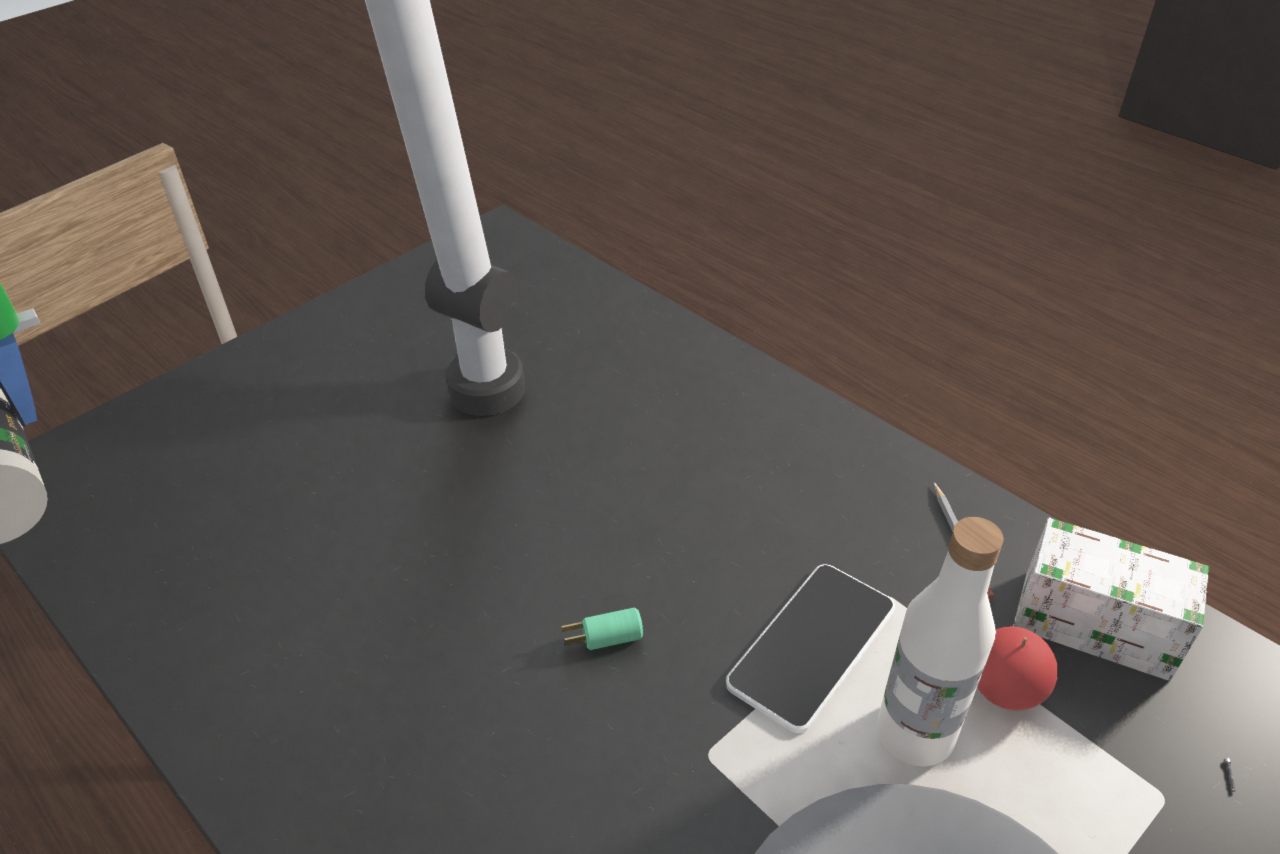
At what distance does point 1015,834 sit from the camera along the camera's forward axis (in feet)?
2.365

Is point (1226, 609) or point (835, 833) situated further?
point (1226, 609)

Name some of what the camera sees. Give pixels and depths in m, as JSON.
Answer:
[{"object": "phone", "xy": [810, 648], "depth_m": 0.847}, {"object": "box", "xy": [1113, 598], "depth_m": 0.799}]

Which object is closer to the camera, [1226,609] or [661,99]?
[1226,609]

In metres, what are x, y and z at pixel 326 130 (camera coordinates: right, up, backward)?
(-1.021, 0.966, -3.368)

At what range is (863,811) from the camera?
0.737 meters

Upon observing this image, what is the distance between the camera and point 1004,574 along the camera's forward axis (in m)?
0.910

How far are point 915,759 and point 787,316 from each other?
1.916 meters

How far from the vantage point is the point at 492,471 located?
1.012 metres

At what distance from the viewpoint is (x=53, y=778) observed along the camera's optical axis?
1.722 meters

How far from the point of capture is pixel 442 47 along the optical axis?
12.555 feet

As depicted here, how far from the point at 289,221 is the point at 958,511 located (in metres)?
2.483

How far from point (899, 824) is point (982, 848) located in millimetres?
57

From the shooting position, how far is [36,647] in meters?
1.914

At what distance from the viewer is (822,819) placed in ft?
2.402

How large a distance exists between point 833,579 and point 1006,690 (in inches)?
6.84

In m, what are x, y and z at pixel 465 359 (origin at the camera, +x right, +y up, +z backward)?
(-0.176, 0.068, -1.040)

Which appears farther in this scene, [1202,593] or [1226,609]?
[1226,609]
